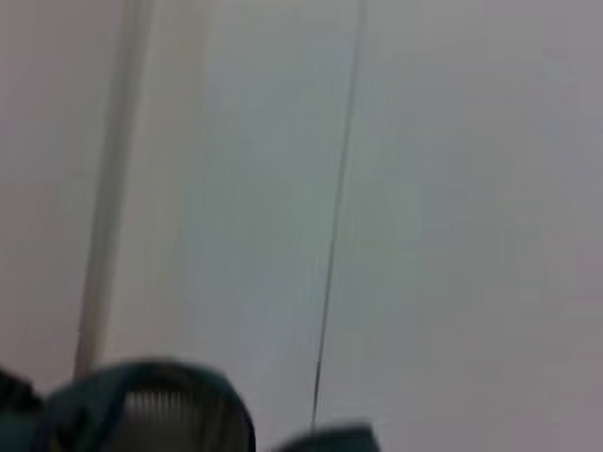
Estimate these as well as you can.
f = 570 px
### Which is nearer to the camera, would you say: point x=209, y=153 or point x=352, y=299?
point x=352, y=299

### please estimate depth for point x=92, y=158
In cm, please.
124.5

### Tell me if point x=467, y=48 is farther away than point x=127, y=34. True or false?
False

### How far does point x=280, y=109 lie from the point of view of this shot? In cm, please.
73.5

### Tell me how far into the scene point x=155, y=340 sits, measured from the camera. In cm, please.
97.8

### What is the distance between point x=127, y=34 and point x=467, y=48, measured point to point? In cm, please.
94.6

